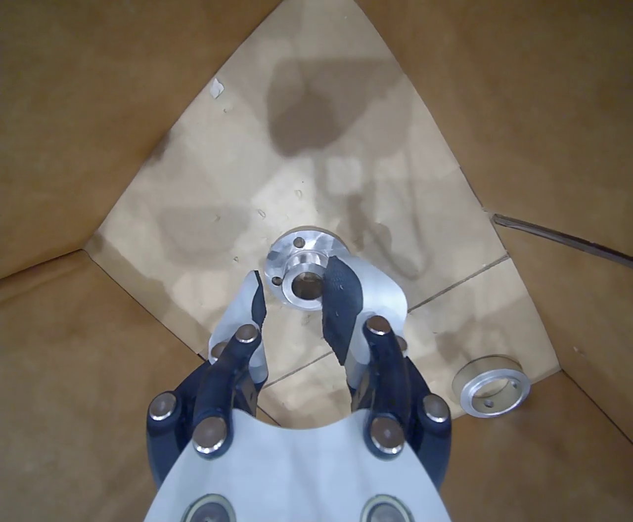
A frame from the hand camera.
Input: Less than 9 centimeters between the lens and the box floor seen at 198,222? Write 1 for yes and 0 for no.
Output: 0
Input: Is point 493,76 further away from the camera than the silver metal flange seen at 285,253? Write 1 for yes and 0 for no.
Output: 0
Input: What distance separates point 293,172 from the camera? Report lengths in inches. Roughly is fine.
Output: The depth is 5 inches.
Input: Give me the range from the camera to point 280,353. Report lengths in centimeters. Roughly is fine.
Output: About 19 centimeters from the camera.
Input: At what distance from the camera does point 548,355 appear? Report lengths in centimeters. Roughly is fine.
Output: About 17 centimeters.
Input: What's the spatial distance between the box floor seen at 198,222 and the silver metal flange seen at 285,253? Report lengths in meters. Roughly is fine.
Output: approx 0.06 meters
